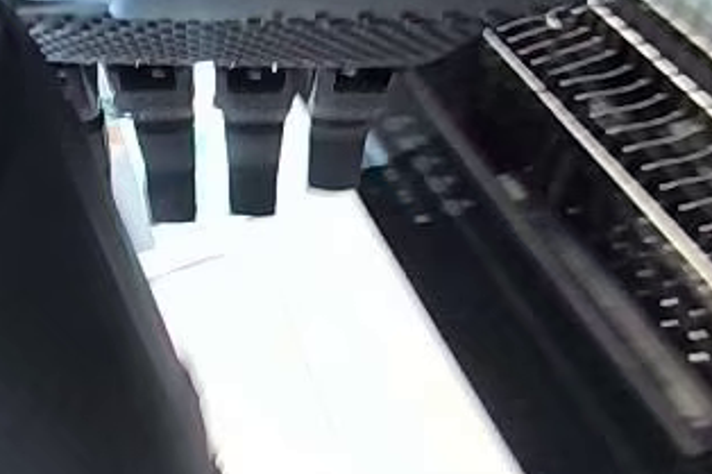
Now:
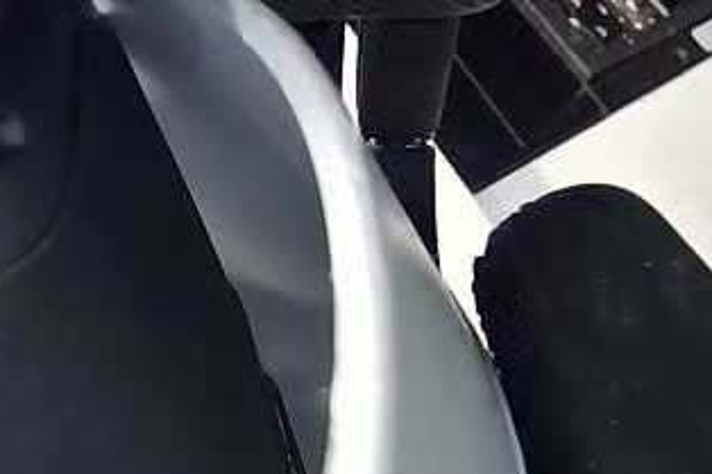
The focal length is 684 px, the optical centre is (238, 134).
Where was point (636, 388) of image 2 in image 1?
out of view
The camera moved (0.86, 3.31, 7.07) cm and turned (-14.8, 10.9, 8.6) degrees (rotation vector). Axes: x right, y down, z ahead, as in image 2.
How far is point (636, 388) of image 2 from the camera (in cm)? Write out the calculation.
In image 1: out of view, so can't triangulate
Depth ≈ 6.6 cm
